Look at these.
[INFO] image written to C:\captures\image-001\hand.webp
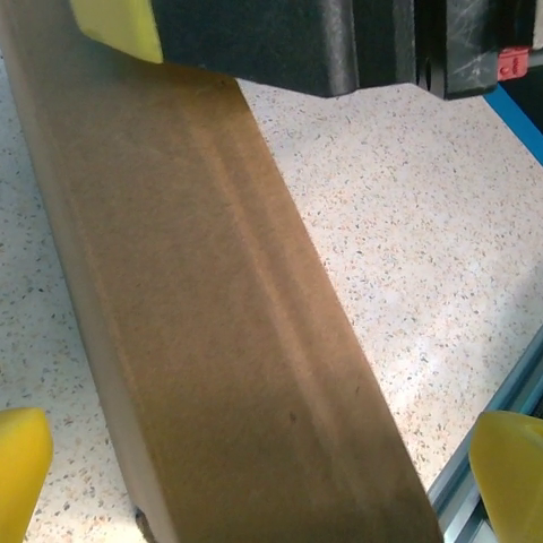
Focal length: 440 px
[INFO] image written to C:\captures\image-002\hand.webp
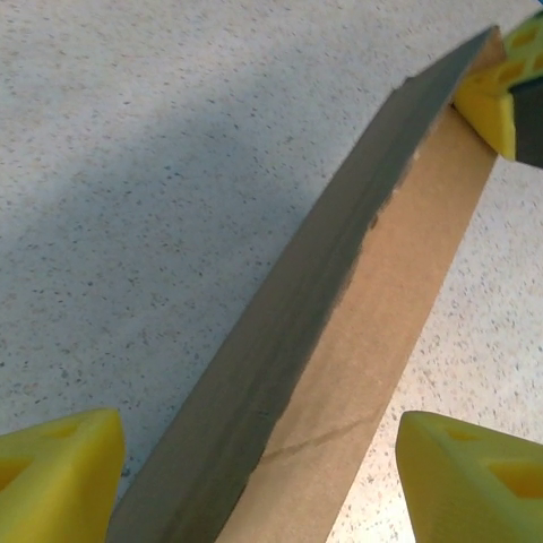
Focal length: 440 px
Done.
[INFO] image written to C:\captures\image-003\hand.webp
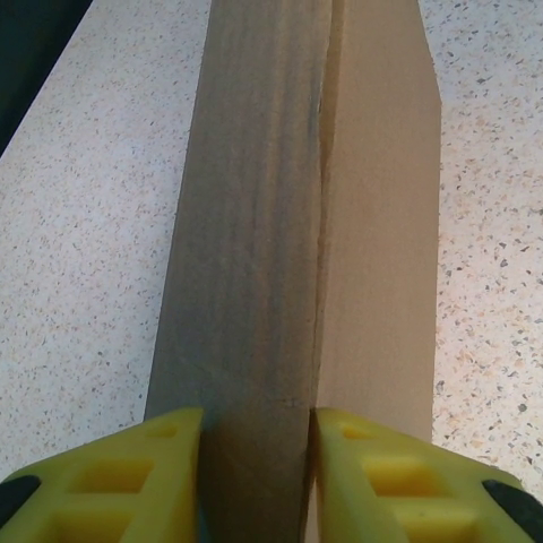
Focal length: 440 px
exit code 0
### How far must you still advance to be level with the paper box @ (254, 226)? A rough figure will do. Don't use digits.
One inch.

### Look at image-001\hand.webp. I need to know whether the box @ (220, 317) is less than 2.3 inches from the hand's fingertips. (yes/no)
Yes.

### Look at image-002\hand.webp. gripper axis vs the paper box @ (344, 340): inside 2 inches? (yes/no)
Yes.

